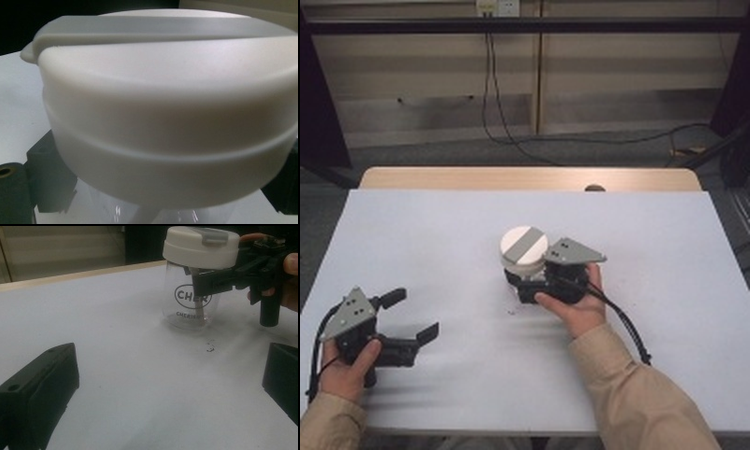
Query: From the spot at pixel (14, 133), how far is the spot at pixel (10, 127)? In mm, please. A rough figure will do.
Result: 13 millimetres.
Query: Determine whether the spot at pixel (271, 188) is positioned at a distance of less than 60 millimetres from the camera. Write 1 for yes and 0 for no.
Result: 0
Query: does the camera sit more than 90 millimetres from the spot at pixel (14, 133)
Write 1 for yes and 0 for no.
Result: 1
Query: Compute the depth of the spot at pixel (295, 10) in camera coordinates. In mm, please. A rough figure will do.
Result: 1139 millimetres.
